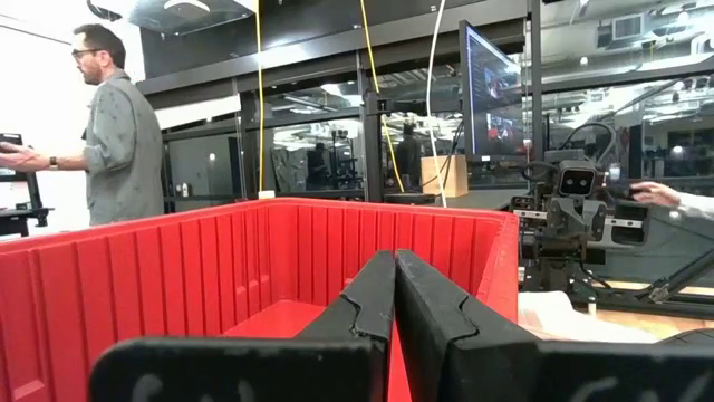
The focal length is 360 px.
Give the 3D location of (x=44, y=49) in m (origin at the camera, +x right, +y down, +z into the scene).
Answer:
(-3.058, -1.499, 3.455)

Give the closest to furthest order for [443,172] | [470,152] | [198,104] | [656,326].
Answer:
1. [656,326]
2. [470,152]
3. [443,172]
4. [198,104]

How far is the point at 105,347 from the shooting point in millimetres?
409

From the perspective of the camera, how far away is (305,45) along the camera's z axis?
3617mm

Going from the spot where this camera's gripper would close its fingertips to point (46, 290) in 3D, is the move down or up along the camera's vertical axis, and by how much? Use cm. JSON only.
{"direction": "down", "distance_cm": 6.7}

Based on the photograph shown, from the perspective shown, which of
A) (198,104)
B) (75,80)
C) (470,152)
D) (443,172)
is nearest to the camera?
(470,152)

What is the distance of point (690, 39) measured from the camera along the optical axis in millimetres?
3104

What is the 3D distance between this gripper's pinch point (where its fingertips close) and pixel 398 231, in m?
0.51

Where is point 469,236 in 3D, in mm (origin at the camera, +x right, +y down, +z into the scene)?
(172, 50, 570)

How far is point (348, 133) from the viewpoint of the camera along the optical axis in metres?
4.22

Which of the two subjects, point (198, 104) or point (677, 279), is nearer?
point (677, 279)

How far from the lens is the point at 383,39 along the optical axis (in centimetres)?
317.2

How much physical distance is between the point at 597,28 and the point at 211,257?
4023 millimetres

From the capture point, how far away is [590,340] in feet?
1.62

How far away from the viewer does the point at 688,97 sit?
3149 millimetres

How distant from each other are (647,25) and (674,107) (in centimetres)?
77.4

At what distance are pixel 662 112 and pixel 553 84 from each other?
95.2 centimetres

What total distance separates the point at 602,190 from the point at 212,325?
0.65 metres

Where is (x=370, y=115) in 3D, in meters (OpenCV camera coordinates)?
(0.040, -0.329, 1.334)

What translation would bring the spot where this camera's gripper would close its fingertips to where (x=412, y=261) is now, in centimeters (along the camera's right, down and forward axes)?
(0.3, -0.4, -1.6)

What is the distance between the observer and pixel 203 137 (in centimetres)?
468.2

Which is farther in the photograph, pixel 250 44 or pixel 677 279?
pixel 250 44

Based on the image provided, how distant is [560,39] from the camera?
335.7 cm

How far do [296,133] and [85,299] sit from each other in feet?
13.73

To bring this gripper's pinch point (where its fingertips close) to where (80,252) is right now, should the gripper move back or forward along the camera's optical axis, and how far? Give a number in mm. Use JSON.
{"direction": "forward", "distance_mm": 273}

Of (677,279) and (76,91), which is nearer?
(677,279)

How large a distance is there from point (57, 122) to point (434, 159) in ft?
13.18
